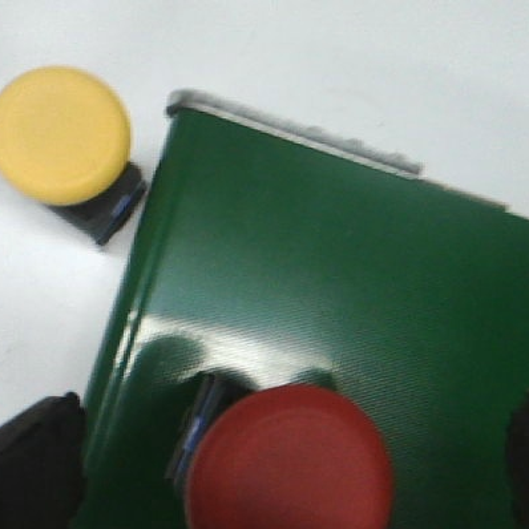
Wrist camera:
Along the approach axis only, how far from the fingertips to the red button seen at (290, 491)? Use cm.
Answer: About 0.9 centimetres.
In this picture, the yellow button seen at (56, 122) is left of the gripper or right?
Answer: Left.
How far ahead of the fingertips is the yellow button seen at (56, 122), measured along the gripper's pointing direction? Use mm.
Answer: About 92 millimetres.
